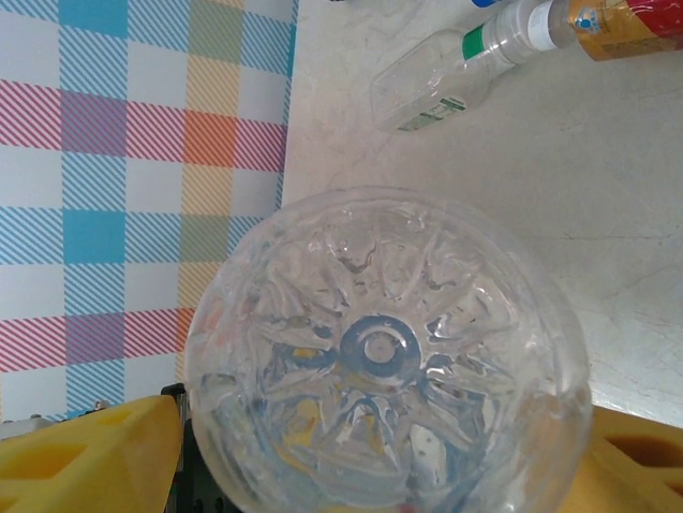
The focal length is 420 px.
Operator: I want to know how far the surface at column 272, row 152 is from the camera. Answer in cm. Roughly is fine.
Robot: Looks like 78 centimetres.
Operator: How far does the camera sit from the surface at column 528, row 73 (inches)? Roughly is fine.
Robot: Somewhere near 13 inches.
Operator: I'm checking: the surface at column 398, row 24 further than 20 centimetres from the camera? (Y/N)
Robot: Y
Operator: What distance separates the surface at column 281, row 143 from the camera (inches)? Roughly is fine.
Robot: It's roughly 31 inches from the lens.
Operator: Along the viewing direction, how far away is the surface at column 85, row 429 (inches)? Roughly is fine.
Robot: That's 3 inches.
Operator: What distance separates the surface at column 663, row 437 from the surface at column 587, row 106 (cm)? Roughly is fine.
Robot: About 29 centimetres apart.
